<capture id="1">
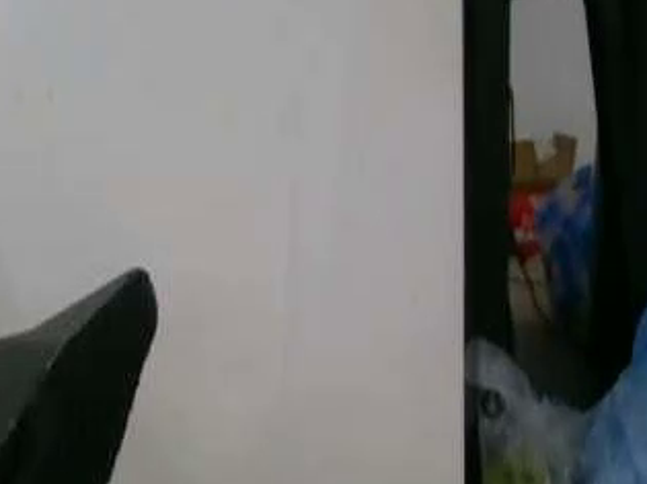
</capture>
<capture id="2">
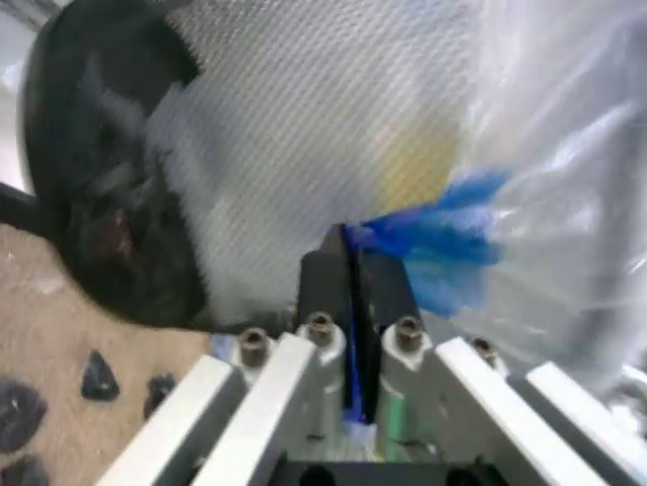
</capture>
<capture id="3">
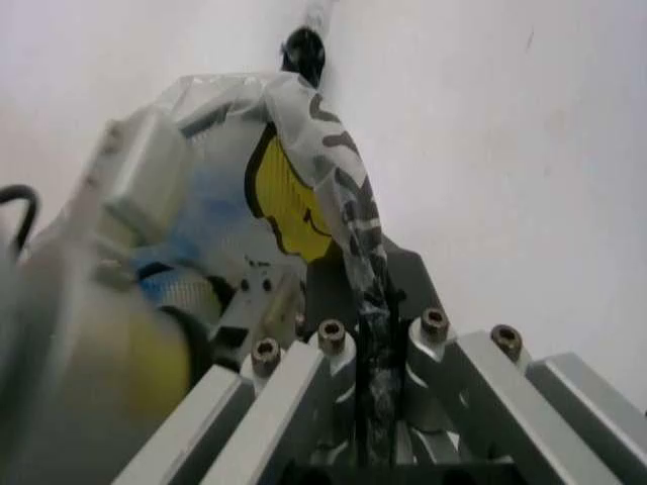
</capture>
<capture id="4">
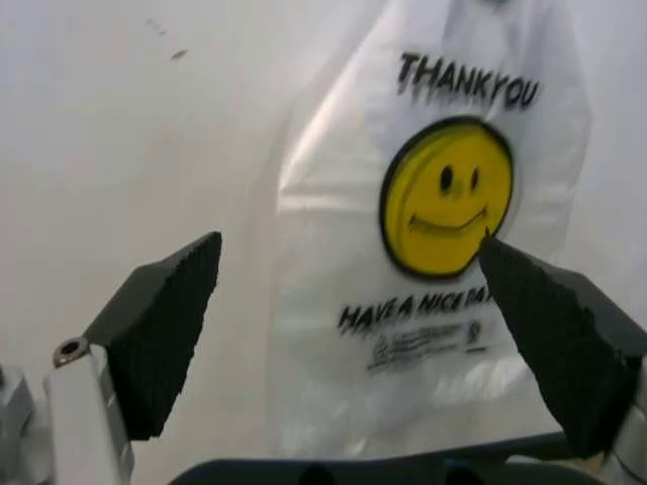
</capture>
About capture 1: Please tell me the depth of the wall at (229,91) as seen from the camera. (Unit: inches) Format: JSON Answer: {"value_in": 16.4}
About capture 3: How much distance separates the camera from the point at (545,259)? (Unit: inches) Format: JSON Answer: {"value_in": 15.1}
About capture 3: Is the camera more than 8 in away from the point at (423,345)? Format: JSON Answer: {"value": false}
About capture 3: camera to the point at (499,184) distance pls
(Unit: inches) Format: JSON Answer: {"value_in": 15.2}
